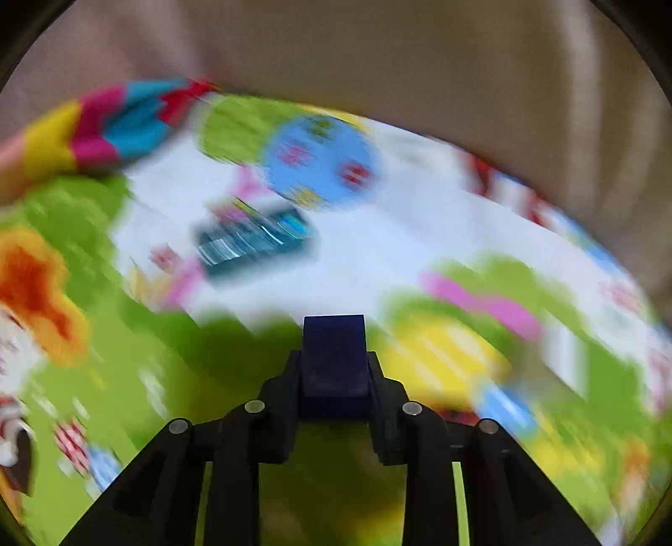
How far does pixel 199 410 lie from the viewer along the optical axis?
0.100m

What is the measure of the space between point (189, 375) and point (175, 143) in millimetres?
204

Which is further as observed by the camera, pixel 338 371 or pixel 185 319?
pixel 185 319

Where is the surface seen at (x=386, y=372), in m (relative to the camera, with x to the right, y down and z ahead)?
(0.028, 0.042, 0.125)

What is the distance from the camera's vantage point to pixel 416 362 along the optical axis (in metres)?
0.130

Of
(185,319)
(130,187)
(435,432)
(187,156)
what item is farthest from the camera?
(187,156)

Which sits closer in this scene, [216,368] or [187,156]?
[216,368]

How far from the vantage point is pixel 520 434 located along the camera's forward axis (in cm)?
10.7

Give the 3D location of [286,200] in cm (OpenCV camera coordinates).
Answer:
(-3.4, -6.8, 18.6)

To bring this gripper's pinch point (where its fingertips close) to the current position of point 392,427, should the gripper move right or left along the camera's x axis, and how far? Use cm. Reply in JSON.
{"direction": "right", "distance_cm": 1.9}

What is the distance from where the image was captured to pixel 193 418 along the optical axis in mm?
97

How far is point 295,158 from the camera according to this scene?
0.190 m

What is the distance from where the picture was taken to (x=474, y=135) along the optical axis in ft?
0.512

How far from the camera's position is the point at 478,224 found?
177 mm

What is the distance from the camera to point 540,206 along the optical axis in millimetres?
167

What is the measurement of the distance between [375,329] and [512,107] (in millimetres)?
187

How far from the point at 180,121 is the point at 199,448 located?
0.846ft

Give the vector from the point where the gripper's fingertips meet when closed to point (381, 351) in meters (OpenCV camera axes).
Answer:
(0.026, -0.003, 0.001)

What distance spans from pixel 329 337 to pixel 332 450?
52 millimetres

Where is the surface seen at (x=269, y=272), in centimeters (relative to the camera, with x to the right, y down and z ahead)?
(-3.7, -1.1, 15.1)

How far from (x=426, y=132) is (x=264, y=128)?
0.135 meters

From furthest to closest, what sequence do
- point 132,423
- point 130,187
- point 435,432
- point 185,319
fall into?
1. point 130,187
2. point 185,319
3. point 132,423
4. point 435,432

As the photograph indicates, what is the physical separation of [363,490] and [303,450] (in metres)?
0.033

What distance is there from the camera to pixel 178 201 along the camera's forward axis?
0.165 metres

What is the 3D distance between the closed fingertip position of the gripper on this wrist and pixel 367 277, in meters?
0.056

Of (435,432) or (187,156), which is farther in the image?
(187,156)

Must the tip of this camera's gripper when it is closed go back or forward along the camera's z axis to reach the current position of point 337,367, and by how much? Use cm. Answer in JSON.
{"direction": "back", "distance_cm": 2.8}
